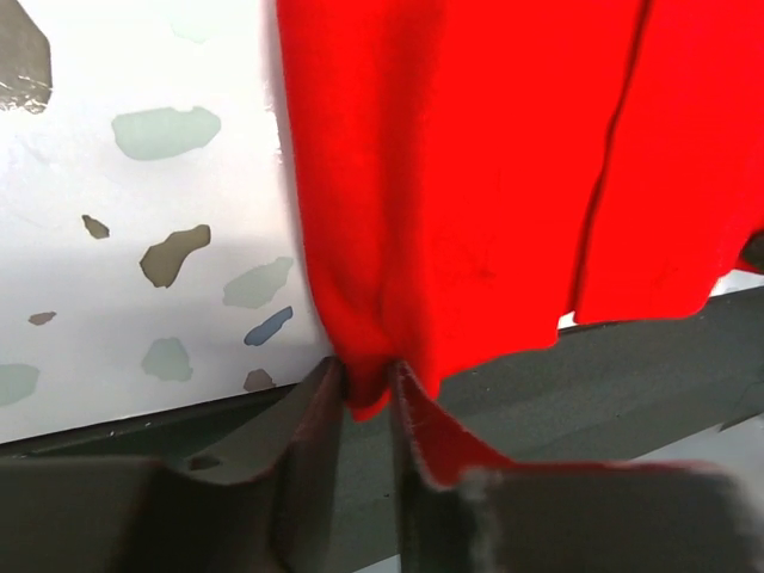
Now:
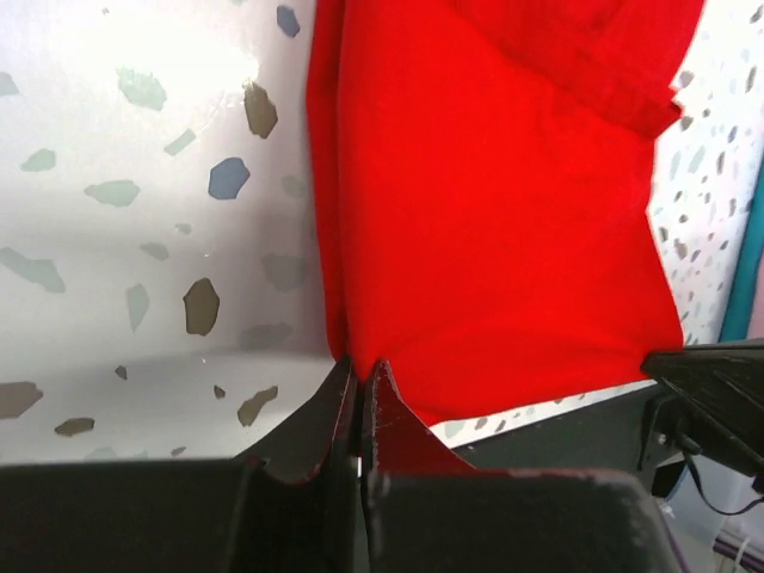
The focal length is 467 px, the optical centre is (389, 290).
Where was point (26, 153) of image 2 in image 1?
out of view
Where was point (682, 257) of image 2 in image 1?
out of view
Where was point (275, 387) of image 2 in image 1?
[203, 227]
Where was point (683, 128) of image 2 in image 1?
out of view
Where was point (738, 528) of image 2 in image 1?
out of view
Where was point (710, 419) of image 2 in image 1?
out of view
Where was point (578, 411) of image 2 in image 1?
hidden
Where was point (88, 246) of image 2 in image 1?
out of view
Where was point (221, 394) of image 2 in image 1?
[100, 231]
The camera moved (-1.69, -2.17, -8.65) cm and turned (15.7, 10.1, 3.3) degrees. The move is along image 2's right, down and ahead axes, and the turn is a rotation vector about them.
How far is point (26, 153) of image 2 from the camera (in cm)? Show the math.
In image 1: out of view, so can't triangulate
Depth by eye ≈ 12.4 cm
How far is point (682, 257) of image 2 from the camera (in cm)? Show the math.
In image 1: out of view, so can't triangulate
Depth by eye ≈ 38.6 cm
